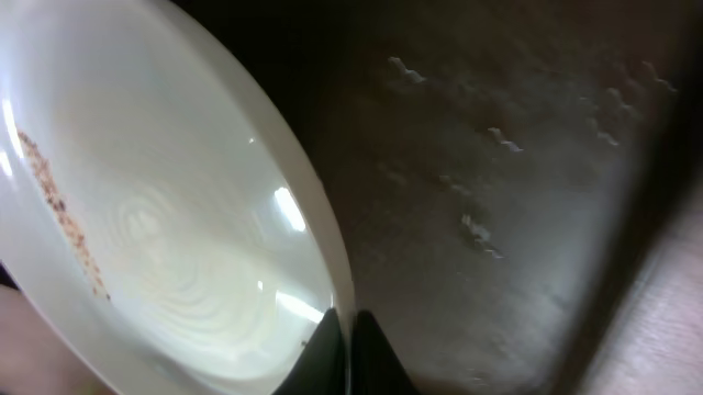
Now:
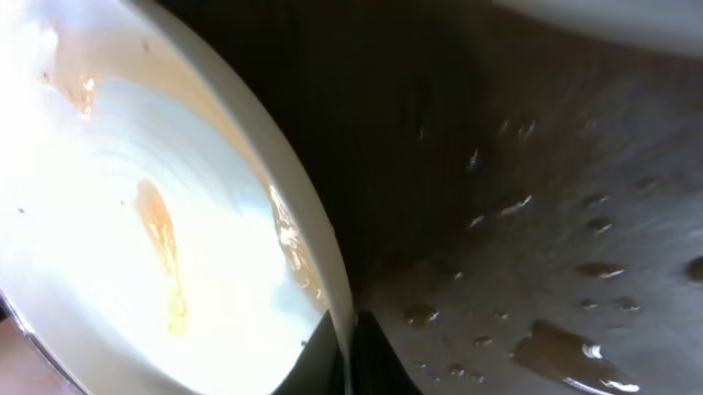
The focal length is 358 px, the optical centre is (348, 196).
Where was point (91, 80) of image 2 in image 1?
out of view
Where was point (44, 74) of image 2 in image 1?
out of view
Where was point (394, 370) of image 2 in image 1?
on the gripper
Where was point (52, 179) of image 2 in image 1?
out of view
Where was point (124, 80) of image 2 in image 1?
out of view
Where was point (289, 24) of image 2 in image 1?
out of view
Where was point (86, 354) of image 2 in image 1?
out of view
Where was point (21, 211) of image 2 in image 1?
out of view
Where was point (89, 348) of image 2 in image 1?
out of view
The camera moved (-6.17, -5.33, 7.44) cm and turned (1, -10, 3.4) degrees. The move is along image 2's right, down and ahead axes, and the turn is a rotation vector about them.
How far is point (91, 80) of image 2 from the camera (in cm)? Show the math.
In image 1: out of view, so can't triangulate
Estimated depth ≈ 11.9 cm
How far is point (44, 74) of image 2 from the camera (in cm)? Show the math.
In image 1: out of view, so can't triangulate
Estimated depth ≈ 12.8 cm
